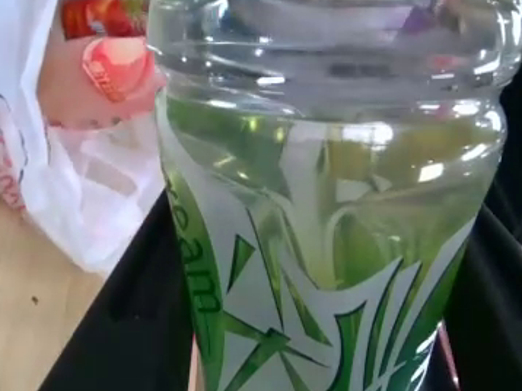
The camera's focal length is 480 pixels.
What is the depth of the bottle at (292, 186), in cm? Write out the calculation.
Actual span: about 5.5 cm
Endpoints: (169, 186), (489, 186)
Apparent span = 489 - 169 = 320 px
Depth = focal length * actual span / apparent span = 480 * 5.5 / 320 = 8.2 cm
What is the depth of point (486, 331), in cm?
8.4
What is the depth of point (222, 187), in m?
0.076
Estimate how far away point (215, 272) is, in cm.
8.4
